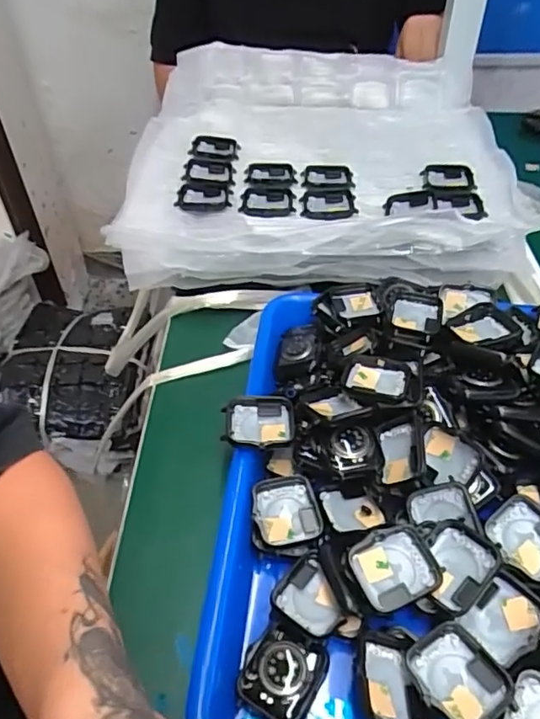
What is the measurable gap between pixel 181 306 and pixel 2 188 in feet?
3.273

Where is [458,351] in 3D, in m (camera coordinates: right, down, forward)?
(0.128, -0.005, 0.374)

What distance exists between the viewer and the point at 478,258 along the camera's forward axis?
1.484ft

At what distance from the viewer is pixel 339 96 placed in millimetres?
639

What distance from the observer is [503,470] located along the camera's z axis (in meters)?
0.343

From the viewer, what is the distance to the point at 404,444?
13.81 inches

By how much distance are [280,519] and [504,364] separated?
0.174 meters

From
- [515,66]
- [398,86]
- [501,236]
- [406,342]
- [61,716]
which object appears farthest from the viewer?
[515,66]

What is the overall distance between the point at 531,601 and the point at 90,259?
163.6cm

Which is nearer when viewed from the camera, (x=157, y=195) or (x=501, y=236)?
(x=501, y=236)

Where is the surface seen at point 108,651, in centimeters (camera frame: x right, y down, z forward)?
(-6.3, 11.4, 21.5)

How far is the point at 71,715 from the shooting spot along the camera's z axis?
18.9 cm

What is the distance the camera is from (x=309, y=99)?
0.635m

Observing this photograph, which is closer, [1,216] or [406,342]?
[406,342]

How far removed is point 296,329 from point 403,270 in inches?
4.26

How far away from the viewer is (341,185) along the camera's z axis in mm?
507

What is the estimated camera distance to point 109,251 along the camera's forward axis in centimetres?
164.9

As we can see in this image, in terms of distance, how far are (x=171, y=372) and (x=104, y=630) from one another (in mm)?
231

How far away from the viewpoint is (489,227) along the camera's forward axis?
1.394 feet

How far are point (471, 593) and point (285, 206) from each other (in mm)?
336

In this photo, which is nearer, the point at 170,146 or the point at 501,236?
the point at 501,236

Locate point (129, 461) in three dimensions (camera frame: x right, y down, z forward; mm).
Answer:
(-301, 220, 1186)

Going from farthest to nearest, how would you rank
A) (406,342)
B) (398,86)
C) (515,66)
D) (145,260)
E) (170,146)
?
(515,66), (398,86), (170,146), (145,260), (406,342)
